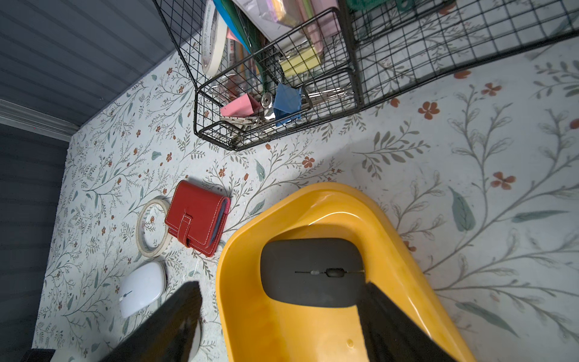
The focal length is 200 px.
Estimate how far from the lens the point at (498, 62) is.

Maybe 7.0 inches.

In three-dimensional space, how far apart are the black mouse at (310, 272) and the point at (441, 277)?

Straight line: 4.3 inches.

